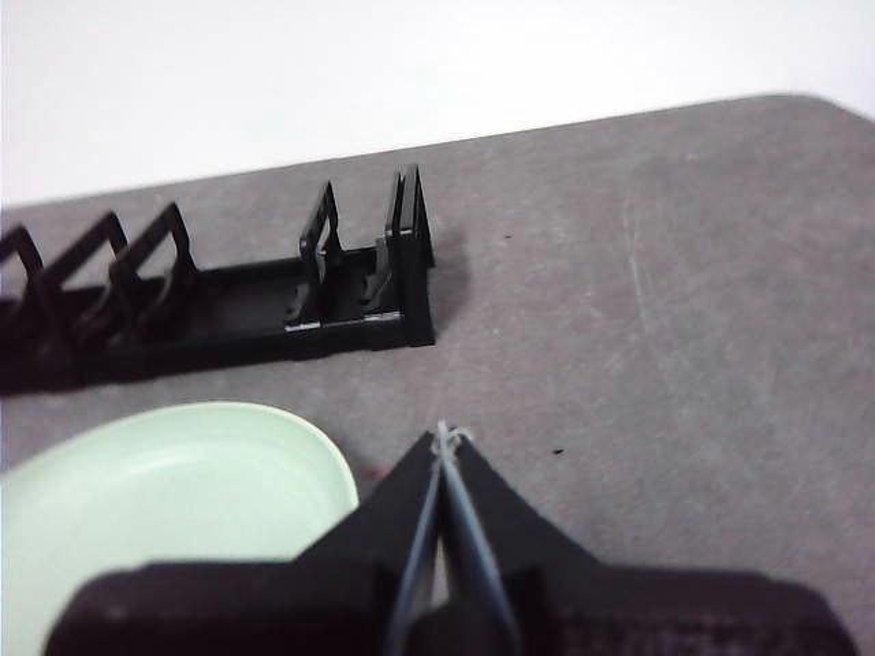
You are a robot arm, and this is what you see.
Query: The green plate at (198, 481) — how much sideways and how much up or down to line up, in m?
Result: 0.125 left, 0.113 down
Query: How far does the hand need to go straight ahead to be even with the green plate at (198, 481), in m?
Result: 0.146
